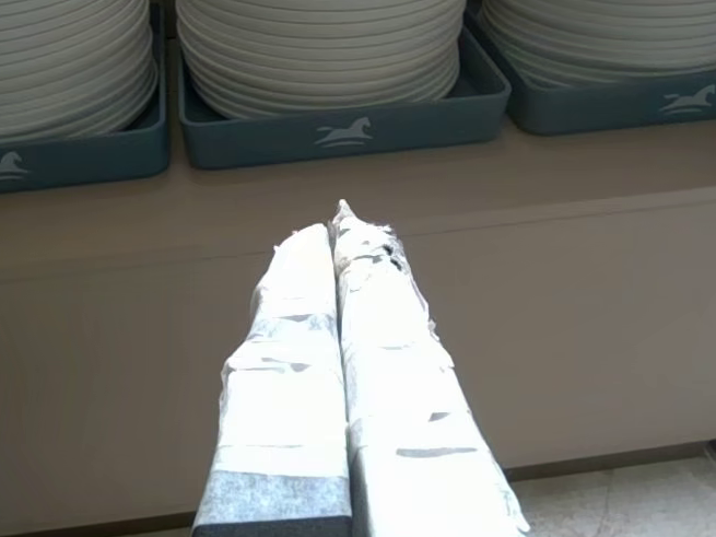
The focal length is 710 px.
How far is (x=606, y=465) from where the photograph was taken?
2.593 ft

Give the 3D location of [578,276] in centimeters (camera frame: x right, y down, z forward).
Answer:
(17.0, 0.6, 56.7)

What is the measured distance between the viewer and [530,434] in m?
0.71

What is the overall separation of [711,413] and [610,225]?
1.087ft

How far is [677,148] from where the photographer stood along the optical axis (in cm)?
56.6

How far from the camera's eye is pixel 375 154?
550 millimetres

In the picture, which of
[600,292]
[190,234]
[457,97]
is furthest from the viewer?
[600,292]

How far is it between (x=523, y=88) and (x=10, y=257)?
0.40 meters

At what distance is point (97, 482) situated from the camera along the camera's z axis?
2.056 feet

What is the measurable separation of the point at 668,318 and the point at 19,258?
0.53 metres

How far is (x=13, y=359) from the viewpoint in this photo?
1.646ft

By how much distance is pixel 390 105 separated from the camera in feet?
1.74

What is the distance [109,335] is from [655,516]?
23.27 inches

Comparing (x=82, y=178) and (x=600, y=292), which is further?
(x=600, y=292)

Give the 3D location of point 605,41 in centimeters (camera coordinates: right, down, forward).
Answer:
(18.6, -17.3, 55.6)

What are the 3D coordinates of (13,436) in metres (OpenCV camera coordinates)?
(-0.291, 0.143, 0.560)

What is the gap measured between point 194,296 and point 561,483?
0.48 m

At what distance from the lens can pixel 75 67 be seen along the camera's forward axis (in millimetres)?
484

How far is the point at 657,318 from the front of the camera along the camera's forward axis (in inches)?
24.59

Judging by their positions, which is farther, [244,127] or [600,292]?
[600,292]

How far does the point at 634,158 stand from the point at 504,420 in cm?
27.2

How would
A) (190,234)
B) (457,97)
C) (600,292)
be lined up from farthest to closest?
(600,292)
(457,97)
(190,234)

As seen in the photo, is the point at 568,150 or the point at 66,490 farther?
the point at 66,490
